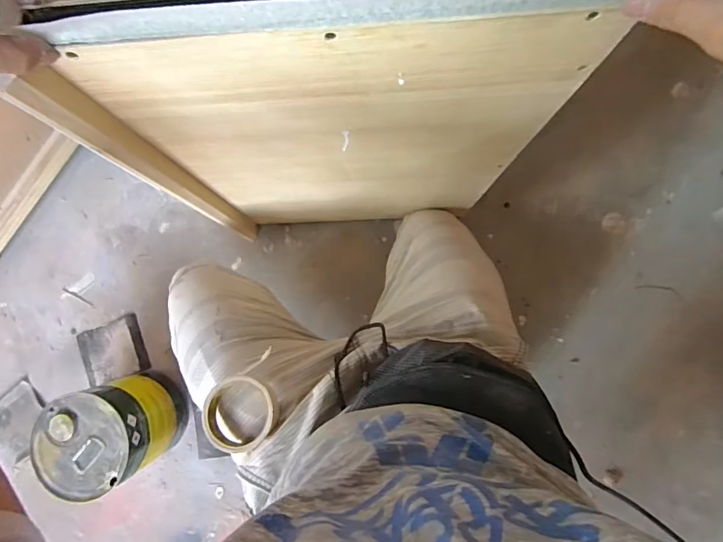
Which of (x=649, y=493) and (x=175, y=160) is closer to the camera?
(x=175, y=160)

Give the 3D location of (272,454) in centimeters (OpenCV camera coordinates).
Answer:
(-10.5, 21.2, 49.8)

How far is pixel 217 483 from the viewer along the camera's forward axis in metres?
0.815

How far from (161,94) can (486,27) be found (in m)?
0.255

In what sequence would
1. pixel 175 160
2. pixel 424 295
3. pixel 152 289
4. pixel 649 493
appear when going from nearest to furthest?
pixel 175 160, pixel 424 295, pixel 649 493, pixel 152 289

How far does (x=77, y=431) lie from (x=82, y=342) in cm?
27.1

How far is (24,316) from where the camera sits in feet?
2.869

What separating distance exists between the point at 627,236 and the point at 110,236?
3.266 feet

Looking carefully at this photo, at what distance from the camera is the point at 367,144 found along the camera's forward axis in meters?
0.475

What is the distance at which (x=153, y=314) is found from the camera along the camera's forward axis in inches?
33.81

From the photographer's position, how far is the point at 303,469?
0.398 meters

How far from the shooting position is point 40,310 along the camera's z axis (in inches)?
33.83

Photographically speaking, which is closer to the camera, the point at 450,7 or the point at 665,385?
the point at 450,7

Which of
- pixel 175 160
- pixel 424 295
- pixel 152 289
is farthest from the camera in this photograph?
pixel 152 289

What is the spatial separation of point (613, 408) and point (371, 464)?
0.606 metres

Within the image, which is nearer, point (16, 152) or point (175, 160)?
point (175, 160)

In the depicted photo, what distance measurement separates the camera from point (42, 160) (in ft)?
2.708

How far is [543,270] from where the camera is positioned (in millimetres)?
829

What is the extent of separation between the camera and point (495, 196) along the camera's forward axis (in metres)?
0.830

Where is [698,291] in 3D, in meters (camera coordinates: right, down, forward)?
(0.562, 0.035, 0.778)

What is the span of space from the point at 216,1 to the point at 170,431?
0.736 m

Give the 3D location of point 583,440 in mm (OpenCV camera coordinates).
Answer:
(374, 288, 771)

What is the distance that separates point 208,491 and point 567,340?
726mm
